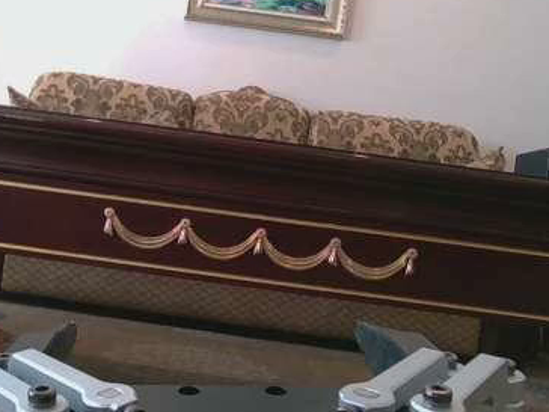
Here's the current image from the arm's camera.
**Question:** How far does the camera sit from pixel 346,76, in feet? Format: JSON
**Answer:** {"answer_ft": 9.9}

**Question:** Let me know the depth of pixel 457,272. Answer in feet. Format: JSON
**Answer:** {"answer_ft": 2.9}

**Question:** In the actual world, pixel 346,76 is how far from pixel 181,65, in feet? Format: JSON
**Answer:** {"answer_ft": 2.7}

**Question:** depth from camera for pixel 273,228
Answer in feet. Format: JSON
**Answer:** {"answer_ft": 2.8}

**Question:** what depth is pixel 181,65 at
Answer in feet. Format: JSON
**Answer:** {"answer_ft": 9.6}

